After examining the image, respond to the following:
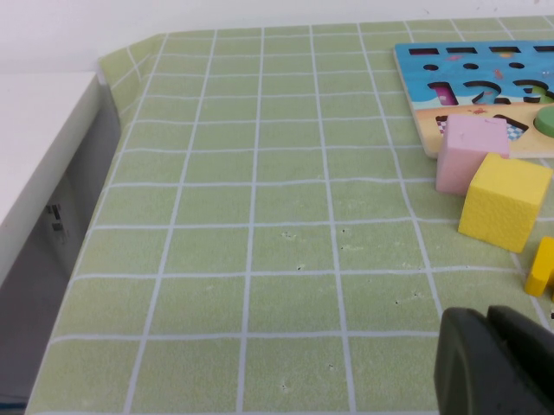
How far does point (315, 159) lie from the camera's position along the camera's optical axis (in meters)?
0.369

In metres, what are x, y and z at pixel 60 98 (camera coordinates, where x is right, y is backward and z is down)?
(-0.223, -0.540, -0.117)

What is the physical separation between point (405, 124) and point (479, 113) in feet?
0.182

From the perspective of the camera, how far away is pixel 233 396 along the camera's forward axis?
0.226m

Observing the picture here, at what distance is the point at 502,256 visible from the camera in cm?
28.8

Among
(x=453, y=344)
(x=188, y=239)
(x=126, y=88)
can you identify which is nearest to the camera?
(x=453, y=344)

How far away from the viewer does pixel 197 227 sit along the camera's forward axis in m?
0.314

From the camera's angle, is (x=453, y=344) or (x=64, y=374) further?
(x=64, y=374)

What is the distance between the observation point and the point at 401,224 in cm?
31.1

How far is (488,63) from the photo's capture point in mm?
471

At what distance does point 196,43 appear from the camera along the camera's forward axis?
543 mm

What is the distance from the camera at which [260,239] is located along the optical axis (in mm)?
304

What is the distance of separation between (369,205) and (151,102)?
220 mm

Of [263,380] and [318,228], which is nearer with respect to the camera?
[263,380]

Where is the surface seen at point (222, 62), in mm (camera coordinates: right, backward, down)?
(-54, -504, -144)

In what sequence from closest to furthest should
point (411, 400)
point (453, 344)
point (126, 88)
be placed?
1. point (453, 344)
2. point (411, 400)
3. point (126, 88)

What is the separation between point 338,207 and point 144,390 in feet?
0.515

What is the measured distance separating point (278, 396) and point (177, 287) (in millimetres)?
83

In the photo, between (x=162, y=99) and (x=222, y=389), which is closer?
(x=222, y=389)

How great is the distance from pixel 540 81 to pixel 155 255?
34.6 cm

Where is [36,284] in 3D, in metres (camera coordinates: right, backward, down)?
(-0.288, -0.630, 0.086)

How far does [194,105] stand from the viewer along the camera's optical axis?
1.434ft

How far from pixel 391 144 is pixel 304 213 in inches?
3.98
